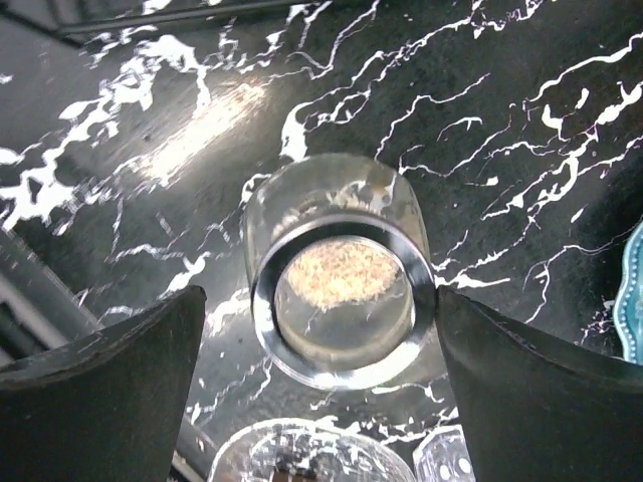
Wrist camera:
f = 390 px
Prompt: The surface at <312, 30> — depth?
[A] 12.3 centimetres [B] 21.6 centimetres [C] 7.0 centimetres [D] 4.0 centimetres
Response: [B] 21.6 centimetres

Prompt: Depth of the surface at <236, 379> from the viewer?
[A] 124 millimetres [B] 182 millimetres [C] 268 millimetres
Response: [C] 268 millimetres

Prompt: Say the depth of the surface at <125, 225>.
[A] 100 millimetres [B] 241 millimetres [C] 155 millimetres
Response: [B] 241 millimetres

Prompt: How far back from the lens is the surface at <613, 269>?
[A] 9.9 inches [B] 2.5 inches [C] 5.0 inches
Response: [A] 9.9 inches

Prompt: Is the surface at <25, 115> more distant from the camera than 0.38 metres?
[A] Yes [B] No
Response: [B] No

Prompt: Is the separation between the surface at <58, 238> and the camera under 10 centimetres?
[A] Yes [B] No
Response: [B] No

